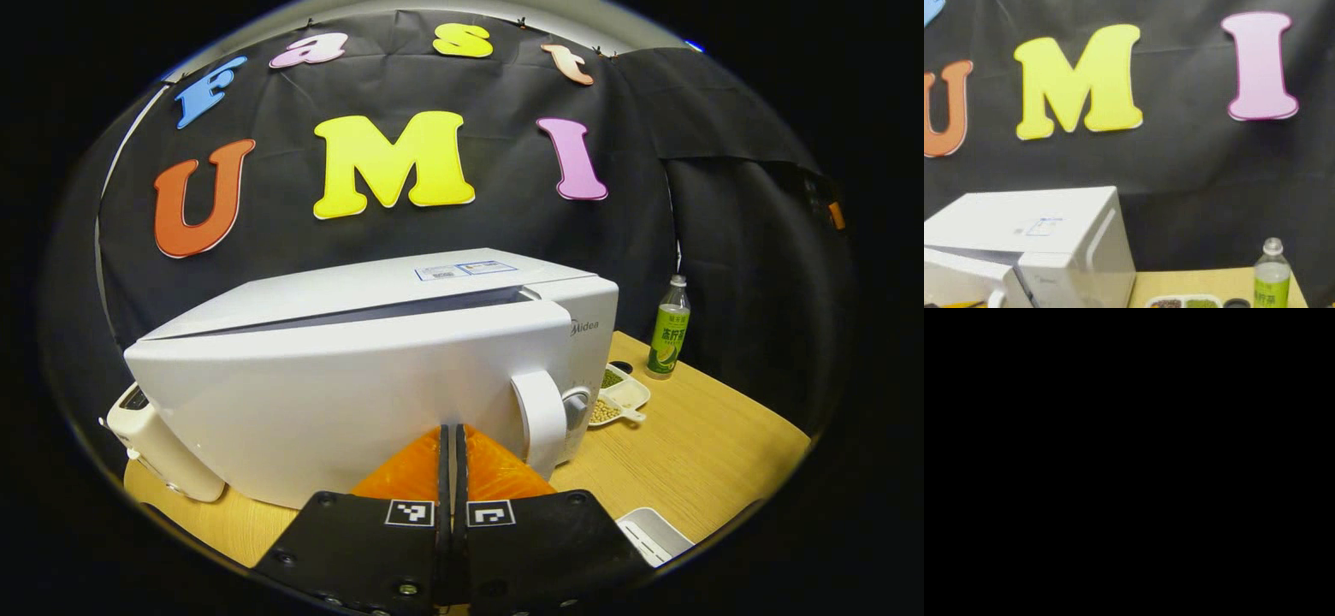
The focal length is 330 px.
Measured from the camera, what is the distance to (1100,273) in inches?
20.18

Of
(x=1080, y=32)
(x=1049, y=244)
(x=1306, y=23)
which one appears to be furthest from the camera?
(x=1080, y=32)

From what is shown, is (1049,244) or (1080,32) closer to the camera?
(1049,244)

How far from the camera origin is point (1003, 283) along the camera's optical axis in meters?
0.42

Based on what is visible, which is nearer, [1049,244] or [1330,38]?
[1049,244]

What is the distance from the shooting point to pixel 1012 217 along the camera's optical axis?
0.60m

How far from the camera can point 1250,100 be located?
72.9cm

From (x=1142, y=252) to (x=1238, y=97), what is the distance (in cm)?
53.9

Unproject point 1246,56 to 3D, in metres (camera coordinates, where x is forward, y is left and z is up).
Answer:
(0.714, -0.266, 0.276)

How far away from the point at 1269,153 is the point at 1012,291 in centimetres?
66.3

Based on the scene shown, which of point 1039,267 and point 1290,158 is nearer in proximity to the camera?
point 1039,267

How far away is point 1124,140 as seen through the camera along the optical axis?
0.84 meters

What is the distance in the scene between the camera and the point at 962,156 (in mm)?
934

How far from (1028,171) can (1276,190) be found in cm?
68.9

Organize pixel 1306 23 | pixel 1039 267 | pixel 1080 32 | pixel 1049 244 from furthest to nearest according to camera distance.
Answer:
pixel 1080 32
pixel 1306 23
pixel 1049 244
pixel 1039 267

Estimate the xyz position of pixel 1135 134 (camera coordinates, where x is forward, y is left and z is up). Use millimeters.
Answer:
(830, -14, 56)

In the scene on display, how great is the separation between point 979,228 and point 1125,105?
0.48 metres

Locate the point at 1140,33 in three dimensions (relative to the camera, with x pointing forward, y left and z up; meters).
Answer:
(0.792, -0.008, 0.354)

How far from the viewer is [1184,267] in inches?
33.38

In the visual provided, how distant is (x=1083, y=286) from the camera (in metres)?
0.44

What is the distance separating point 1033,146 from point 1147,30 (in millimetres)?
462

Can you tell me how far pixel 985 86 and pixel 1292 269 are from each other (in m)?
1.09

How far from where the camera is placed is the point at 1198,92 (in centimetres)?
76.9
